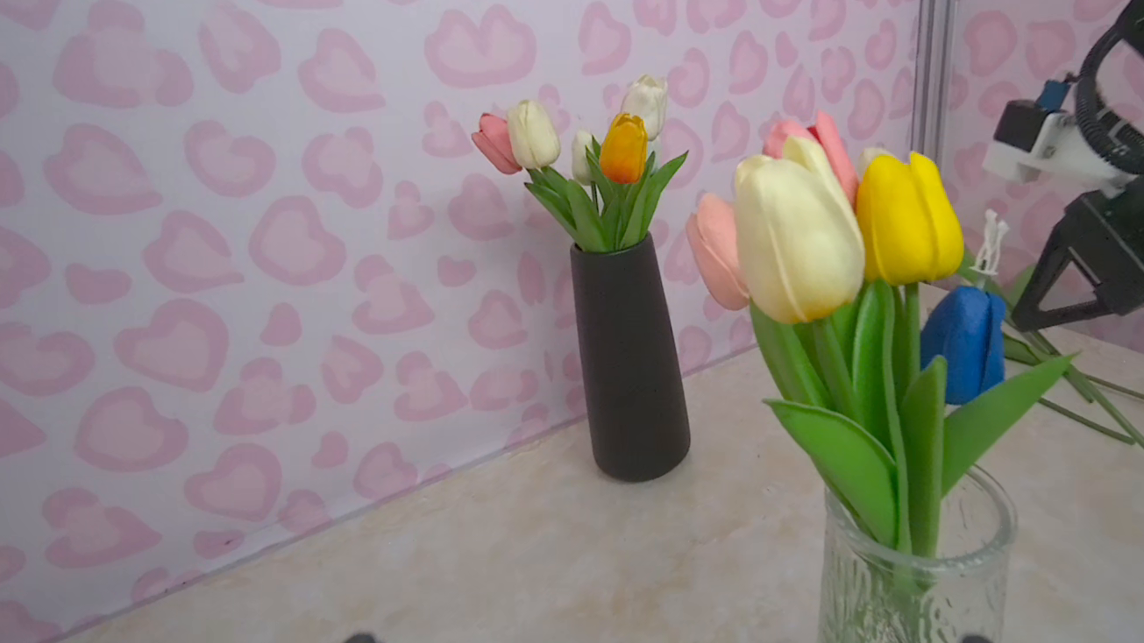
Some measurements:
Of the yellow-cream tulip near (x=797, y=229) and the yellow tulip near (x=913, y=232), the one farther from the camera is the yellow tulip.
Comparing the black vase with the blue tulip near (x=966, y=323) by longest dimension, the larger is the black vase.
The physical width of the yellow-cream tulip near (x=797, y=229) comes out to 3.1 cm.
Measured across, the black vase comes to 8.5 cm.
